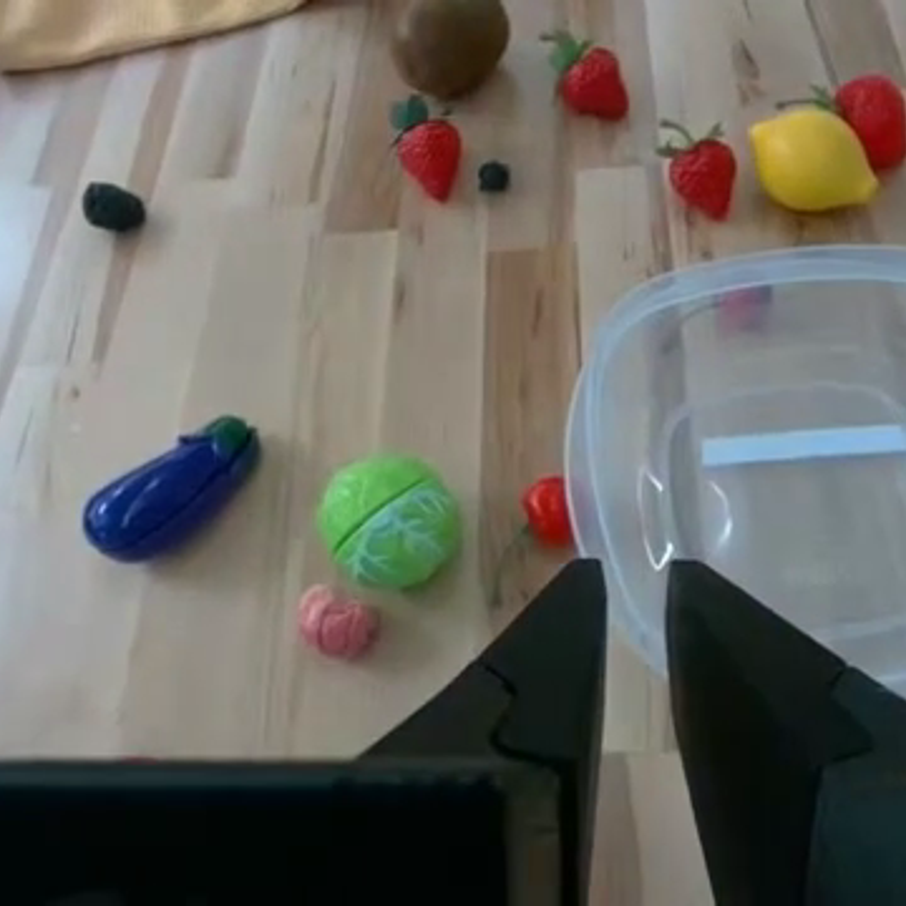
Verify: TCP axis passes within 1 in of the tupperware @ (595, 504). No.
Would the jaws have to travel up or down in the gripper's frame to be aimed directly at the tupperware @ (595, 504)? Down.
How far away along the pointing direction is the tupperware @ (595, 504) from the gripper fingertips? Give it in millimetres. Approx. 202 mm.
